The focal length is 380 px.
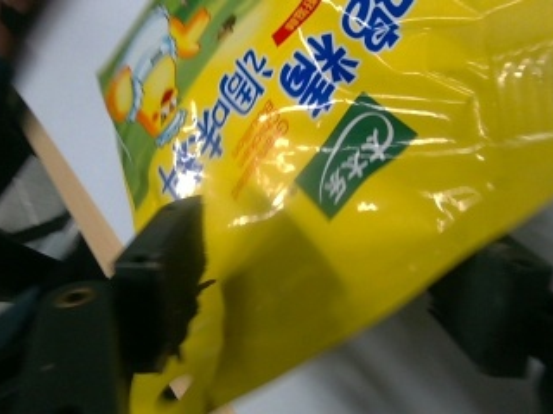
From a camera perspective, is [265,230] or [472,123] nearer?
[472,123]

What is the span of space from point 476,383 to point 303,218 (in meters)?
0.07

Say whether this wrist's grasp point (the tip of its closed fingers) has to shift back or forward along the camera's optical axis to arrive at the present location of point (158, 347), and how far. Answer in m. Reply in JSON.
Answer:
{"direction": "back", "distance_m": 0.038}

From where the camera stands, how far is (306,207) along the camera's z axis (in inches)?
4.99

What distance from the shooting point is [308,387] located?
0.12m

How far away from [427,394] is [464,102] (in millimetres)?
84

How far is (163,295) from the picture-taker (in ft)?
0.24

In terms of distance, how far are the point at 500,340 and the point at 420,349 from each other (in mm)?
43

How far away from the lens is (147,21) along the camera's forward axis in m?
0.20

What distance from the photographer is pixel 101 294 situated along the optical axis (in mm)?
68

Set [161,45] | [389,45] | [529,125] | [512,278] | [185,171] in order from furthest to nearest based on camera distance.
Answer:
1. [161,45]
2. [185,171]
3. [389,45]
4. [529,125]
5. [512,278]

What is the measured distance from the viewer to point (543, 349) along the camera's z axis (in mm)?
69

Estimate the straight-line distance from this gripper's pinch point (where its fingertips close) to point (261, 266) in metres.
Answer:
0.03

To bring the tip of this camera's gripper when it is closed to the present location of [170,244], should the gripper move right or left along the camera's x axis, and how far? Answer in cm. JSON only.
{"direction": "left", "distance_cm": 3.0}

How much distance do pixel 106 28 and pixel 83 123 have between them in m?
0.07

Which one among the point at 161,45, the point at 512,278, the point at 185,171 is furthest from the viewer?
the point at 161,45

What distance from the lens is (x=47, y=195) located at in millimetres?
1584

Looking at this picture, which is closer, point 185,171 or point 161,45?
point 185,171

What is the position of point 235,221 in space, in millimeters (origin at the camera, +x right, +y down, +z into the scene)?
(-15, 5, 140)

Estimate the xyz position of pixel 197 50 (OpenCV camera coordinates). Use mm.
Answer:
(-36, -72, 171)

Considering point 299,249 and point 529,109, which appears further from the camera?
point 299,249

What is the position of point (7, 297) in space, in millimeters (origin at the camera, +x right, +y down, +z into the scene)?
(-313, 106, 432)

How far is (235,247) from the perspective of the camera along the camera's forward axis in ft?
0.45

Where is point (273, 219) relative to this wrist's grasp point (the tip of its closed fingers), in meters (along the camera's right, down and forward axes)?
(-0.009, -0.002, 0.020)

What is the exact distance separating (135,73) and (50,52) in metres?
0.13

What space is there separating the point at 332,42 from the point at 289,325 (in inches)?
3.85

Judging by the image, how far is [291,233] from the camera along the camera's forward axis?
128 mm
